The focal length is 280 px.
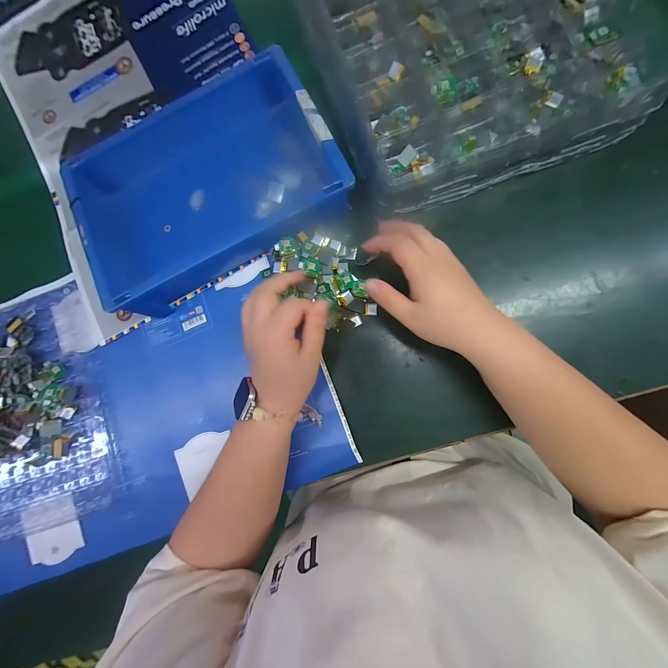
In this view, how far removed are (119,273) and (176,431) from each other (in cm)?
20.2

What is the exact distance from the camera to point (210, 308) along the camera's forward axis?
0.37 m

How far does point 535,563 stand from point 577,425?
0.388ft

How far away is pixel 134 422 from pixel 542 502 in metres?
0.46

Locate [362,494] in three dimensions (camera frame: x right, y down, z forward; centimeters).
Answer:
(3.2, 18.1, 32.2)

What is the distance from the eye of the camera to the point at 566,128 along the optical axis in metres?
0.30

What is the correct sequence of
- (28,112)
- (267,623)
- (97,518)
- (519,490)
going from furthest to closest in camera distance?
(28,112), (97,518), (519,490), (267,623)

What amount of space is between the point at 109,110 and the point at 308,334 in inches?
19.76

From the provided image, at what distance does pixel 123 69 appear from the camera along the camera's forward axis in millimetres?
438

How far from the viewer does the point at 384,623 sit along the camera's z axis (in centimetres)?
17.2

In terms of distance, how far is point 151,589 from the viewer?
250 mm

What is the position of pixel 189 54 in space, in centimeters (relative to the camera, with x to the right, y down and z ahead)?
(-21.8, -42.2, 43.0)

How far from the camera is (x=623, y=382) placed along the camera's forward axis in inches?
12.57

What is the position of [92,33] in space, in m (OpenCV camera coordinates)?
(-0.379, -0.472, 0.447)

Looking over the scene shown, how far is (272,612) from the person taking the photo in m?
0.19

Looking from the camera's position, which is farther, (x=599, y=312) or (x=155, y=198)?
(x=155, y=198)

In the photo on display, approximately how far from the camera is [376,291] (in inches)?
10.77

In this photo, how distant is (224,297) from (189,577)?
0.952 feet

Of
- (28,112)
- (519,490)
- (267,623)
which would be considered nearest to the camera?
(267,623)

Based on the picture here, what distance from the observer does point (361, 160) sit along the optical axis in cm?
33.9

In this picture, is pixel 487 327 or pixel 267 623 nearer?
pixel 267 623

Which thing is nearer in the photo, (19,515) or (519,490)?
(519,490)

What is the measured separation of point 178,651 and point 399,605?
0.15 m
